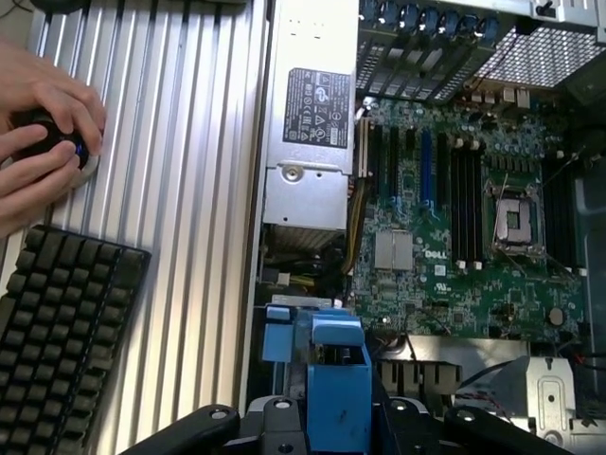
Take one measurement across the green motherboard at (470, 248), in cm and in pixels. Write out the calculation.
True size ≈ 28.4 cm
Edge pixels: (466, 337), (478, 107)
Size in the image = sqrt((478 - 466)^2 + (337 - 107)^2) = 230 px
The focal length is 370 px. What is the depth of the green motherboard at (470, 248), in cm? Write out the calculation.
Distance from the camera = focal length * true size / size in the image = 370 * 28.4 / 230 = 45.7 cm
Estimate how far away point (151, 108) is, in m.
0.451
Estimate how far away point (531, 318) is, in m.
0.435
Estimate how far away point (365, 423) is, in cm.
10.2
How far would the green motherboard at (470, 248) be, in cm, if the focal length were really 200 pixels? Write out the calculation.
Distance from the camera = focal length * true size / size in the image = 200 * 28.4 / 230 = 24.7 cm
